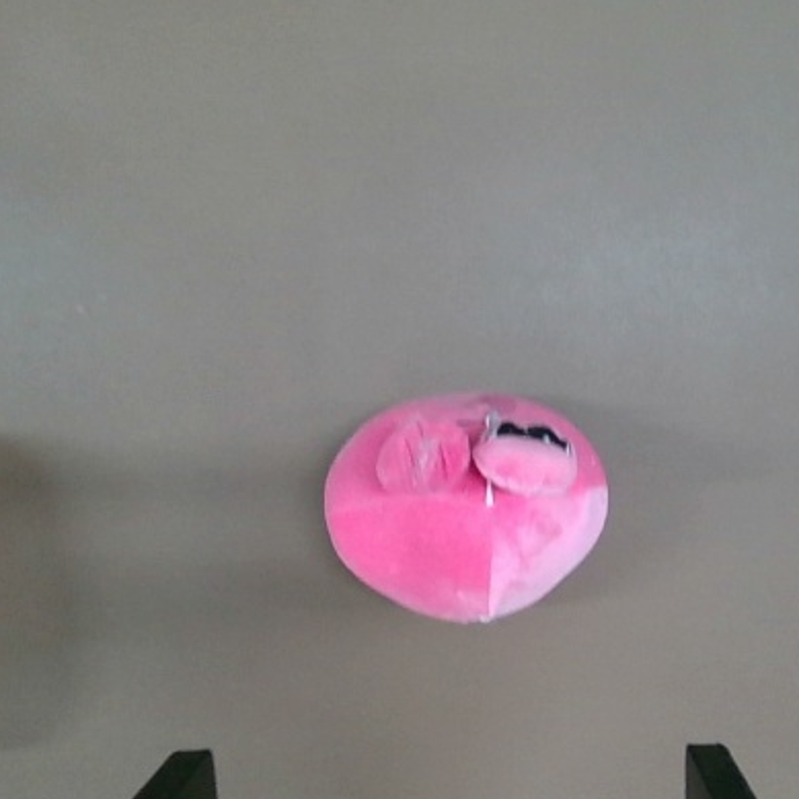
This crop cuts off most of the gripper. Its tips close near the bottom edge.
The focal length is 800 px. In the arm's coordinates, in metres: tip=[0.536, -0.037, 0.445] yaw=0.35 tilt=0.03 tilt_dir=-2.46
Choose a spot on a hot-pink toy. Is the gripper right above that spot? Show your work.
Hot-pink toy: at (467, 498)
Where the gripper would land: (498, 495)
Gap right in the picture ≈ -0.020 m
Gap up in the picture ≈ -0.001 m
Picture right, in the arm's axes = (cos(yaw), sin(yaw)) = (cos(0.35), sin(0.35)) = (0.939, 0.343)
Picture up, in the arm's axes = (-sin(yaw), cos(yaw)) = (-0.343, 0.939)
Move = gap right × picture right + gap up × picture up = -0.020 × (0.939, 0.343) + (-0.001) × (-0.343, 0.939) = (-0.018, -0.008) m
Target = tip + move = (0.536, -0.037) + (-0.018, -0.008) = (0.518, -0.045) m
Distance to move = √((-0.018)² + (-0.008)²) = 0.01970 m
Lined up (within 0.02 m)? 0.01970 < 0.02, so yes
